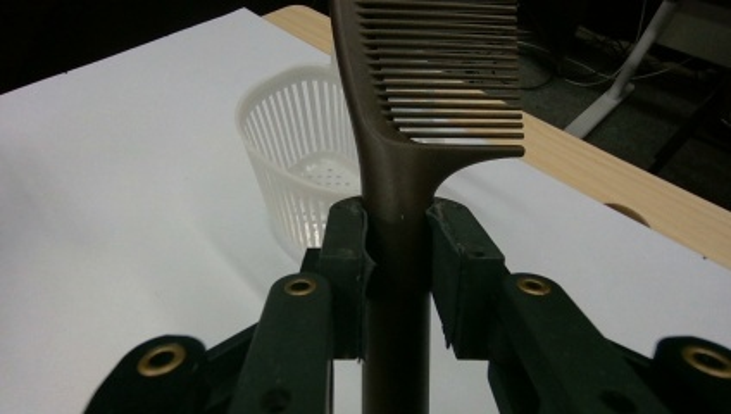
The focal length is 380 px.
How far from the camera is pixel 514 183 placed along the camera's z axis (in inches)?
12.78

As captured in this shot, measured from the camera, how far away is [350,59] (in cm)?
8.3

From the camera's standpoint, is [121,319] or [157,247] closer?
[121,319]

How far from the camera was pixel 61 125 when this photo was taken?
0.376 metres

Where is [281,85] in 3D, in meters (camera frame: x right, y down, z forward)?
(-0.060, -0.090, 0.274)

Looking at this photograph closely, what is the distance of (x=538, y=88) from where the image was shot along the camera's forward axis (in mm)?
1513

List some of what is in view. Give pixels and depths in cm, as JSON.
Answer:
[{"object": "dark brown comb", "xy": [406, 130], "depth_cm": 8.3}]

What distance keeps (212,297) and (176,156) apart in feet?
0.521

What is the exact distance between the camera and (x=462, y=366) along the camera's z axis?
0.231 metres

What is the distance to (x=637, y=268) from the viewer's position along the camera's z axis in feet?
0.891

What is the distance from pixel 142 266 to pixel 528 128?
388 mm

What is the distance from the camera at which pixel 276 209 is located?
0.827ft

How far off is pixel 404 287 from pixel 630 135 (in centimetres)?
159.3

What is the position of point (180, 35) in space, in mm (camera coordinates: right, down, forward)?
(-241, -226, 487)

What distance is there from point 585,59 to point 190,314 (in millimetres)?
1881

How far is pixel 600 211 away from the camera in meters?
0.304

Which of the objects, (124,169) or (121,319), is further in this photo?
(124,169)

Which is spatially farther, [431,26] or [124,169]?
[124,169]
